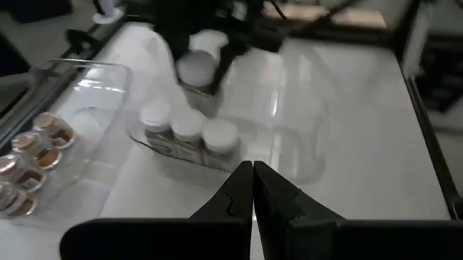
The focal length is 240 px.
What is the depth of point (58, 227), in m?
0.34
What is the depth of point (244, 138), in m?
0.42
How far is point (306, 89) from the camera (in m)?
0.50
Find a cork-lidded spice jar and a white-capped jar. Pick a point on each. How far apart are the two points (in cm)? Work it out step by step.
Cork-lidded spice jar: at (31, 144), depth ≈ 34.9 cm
White-capped jar: at (156, 111), depth ≈ 31.7 cm
Offset in the image plane ≈ 20.6 cm
Depth offset = 34.9 - 31.7 = 3.2 cm
Straight-line distance = sqrt(offset in the image plane^2 + depth offset^2) = sqrt(20.6^2 + 3.2^2) = 20.8 cm
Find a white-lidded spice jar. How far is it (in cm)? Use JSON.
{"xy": [222, 151], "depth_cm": 29.1}
